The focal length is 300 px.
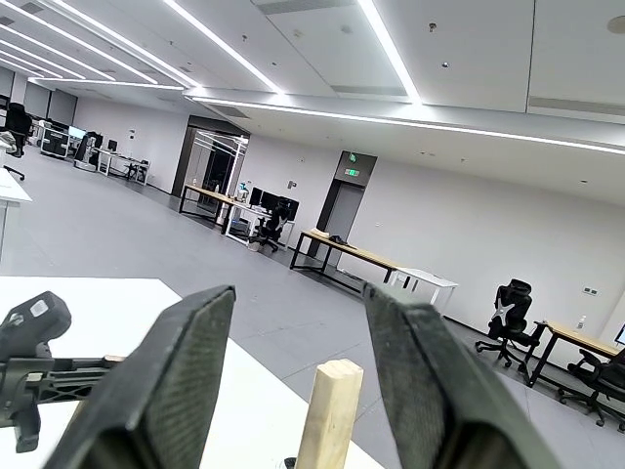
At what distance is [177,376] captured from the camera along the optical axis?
0.209ft

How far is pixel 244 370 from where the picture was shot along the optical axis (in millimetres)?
522

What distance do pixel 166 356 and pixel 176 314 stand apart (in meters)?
0.014

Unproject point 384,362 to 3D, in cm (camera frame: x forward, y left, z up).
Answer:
(8.0, -2.1, -2.7)

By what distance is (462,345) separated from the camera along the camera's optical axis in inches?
2.58

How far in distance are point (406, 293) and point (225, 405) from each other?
43.0 centimetres

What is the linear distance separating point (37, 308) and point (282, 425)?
0.331 meters

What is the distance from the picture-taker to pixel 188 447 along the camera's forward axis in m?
0.066

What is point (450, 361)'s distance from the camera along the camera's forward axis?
6.0cm

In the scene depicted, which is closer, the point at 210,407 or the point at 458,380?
the point at 458,380

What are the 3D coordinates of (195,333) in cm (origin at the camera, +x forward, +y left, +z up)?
(7.1, 2.7, -1.7)

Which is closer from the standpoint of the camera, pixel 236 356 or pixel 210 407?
pixel 210 407

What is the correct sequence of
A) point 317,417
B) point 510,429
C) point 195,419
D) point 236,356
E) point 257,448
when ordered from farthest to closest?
point 236,356 > point 257,448 > point 317,417 > point 195,419 > point 510,429

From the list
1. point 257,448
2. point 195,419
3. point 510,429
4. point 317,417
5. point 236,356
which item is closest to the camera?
point 510,429

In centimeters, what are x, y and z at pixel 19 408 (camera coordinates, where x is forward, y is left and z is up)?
(22.2, 22.1, -11.3)

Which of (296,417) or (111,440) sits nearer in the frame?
(111,440)

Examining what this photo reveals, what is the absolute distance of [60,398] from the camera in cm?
24.5

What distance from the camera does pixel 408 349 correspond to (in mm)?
67

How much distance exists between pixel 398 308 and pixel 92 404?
67 millimetres

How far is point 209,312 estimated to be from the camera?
0.080 metres

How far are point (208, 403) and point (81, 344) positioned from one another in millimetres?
509

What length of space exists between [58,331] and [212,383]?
0.246 m

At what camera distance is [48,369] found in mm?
235
